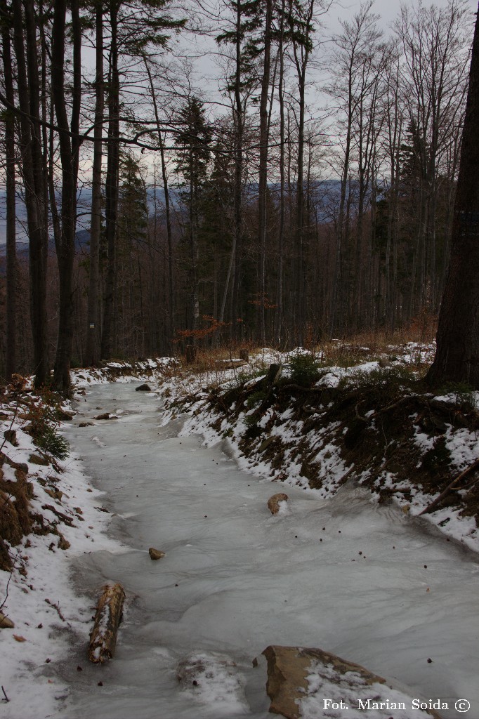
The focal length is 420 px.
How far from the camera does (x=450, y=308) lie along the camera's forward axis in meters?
4.33

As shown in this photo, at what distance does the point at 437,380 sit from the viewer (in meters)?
4.43

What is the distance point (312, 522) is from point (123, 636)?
199 cm

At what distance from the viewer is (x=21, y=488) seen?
11.4 feet

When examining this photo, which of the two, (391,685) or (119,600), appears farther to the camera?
(119,600)

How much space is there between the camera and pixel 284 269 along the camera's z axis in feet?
117

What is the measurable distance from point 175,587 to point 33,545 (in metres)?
1.12

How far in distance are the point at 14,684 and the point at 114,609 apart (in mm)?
786

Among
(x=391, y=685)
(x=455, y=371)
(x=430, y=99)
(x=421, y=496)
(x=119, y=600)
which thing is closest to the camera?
(x=391, y=685)

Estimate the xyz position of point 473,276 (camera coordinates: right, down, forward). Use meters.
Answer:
(2.34, -0.83, 4.18)

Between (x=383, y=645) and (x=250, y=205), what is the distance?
59.8 ft

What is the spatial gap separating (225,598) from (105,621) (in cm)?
82

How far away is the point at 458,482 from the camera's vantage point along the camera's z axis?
343 cm

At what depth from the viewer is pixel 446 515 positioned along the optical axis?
3352mm

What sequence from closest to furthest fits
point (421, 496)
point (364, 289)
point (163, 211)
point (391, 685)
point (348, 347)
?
point (391, 685)
point (421, 496)
point (348, 347)
point (163, 211)
point (364, 289)

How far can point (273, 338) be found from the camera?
49.3ft

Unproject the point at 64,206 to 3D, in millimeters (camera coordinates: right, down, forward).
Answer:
(-3982, -3502, 9539)

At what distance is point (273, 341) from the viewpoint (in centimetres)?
1451

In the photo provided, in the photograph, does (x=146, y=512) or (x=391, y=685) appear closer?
(x=391, y=685)

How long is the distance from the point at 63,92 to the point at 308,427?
19.2ft

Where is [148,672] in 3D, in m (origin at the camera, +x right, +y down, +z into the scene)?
(-0.49, 1.69, 2.26)

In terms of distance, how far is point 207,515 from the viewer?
14.6 ft

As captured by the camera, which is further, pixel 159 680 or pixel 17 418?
pixel 17 418
